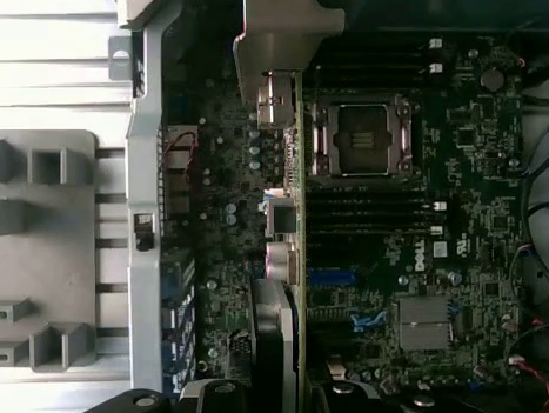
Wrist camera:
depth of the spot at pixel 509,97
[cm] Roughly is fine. 41 centimetres
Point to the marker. I can't find the marker in this picture.
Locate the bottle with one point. I can't see the bottle here.
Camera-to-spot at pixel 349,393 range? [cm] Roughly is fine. 11 centimetres
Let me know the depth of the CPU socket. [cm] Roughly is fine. 40 centimetres
